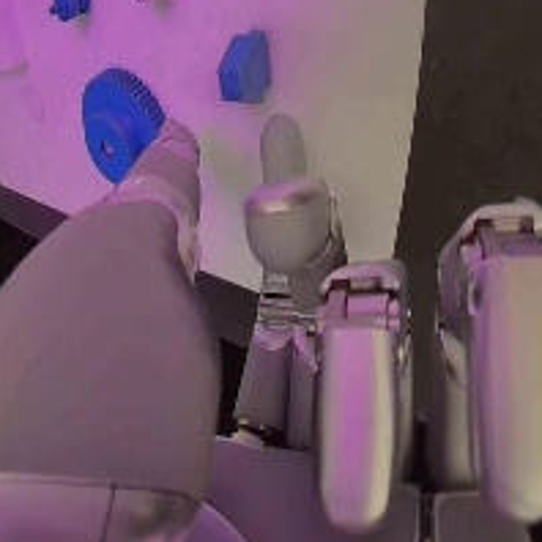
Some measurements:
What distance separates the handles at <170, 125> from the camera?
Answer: I don't see the handles anywhere in the frame.
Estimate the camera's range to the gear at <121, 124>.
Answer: 16.3 cm.
